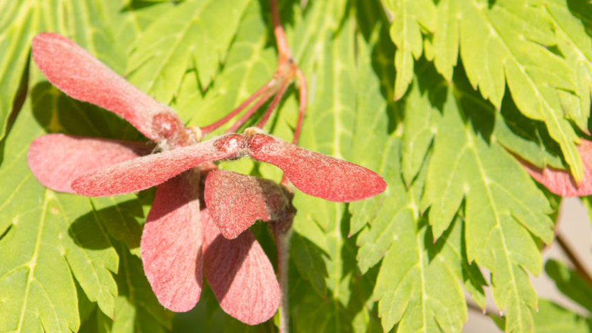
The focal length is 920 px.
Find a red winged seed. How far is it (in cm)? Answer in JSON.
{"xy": [155, 166], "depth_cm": 12.0}
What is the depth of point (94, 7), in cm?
17.3
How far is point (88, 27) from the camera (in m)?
0.170
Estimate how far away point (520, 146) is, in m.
0.153
